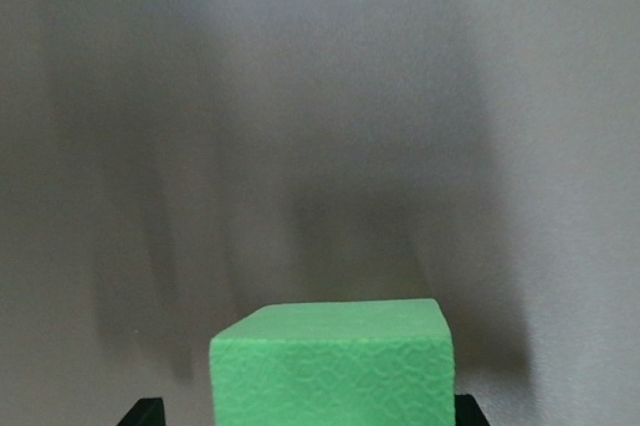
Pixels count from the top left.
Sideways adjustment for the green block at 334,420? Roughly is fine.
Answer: 1 cm to the right
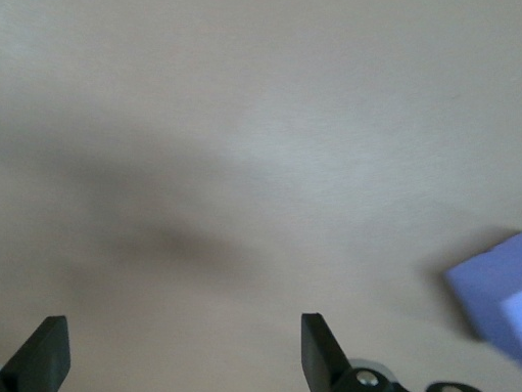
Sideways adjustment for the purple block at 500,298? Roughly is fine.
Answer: 18 cm to the right
